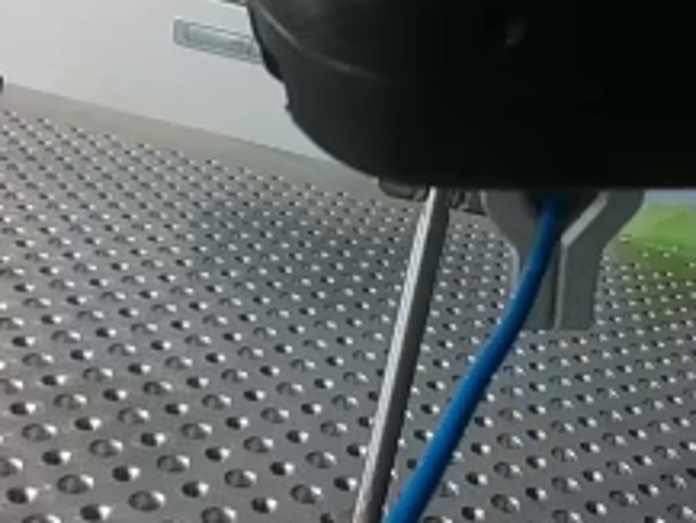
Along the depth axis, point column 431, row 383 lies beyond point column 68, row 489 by nine centimetres.
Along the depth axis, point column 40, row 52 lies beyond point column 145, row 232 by sixty-eight centimetres.
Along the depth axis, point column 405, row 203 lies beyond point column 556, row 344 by sixteen centimetres.
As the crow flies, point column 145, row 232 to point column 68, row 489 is twenty centimetres.
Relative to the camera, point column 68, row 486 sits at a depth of twenty-eight centimetres.
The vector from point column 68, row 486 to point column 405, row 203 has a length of thirty-four centimetres.
